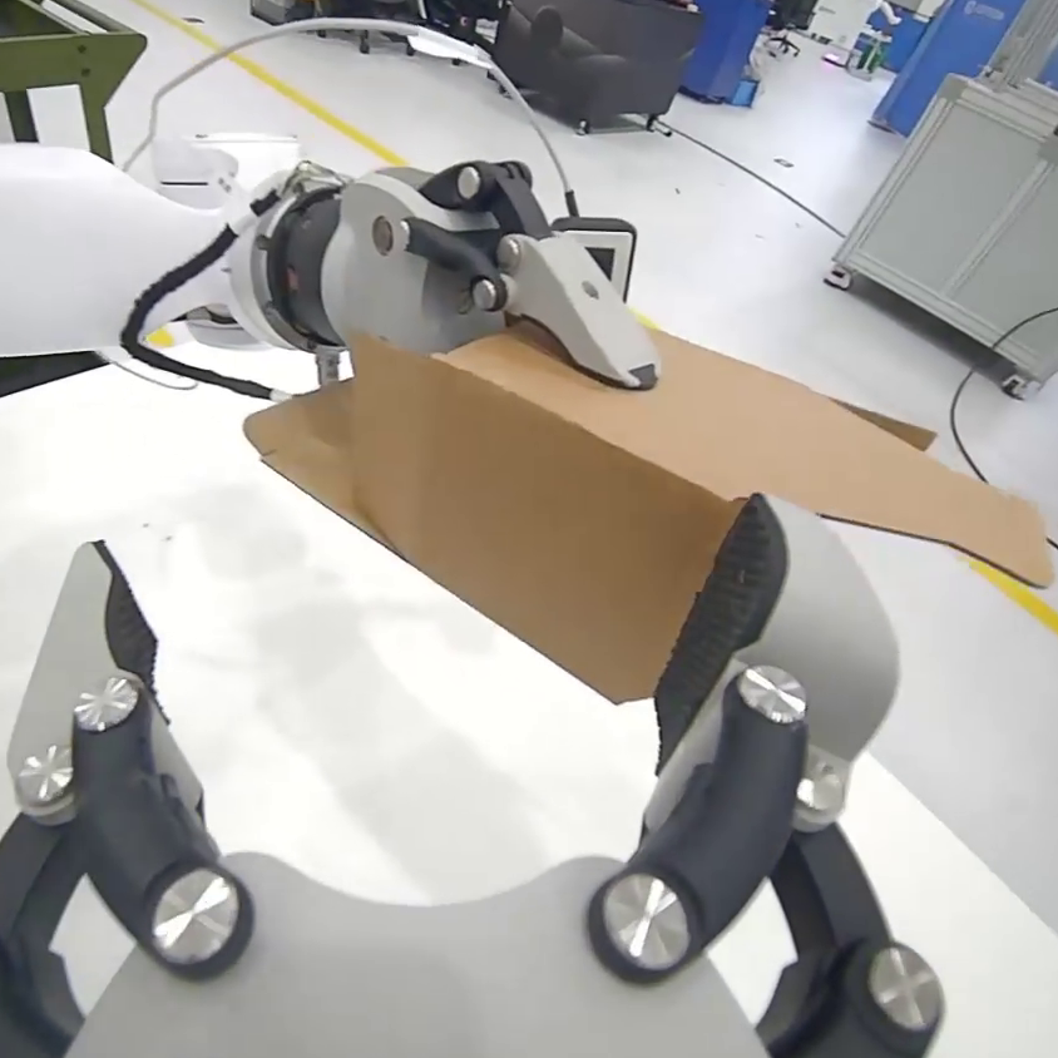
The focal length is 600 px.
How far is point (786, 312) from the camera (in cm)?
228.8
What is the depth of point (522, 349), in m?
0.17
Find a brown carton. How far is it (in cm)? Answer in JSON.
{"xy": [570, 505], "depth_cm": 15.2}
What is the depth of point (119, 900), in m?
0.06
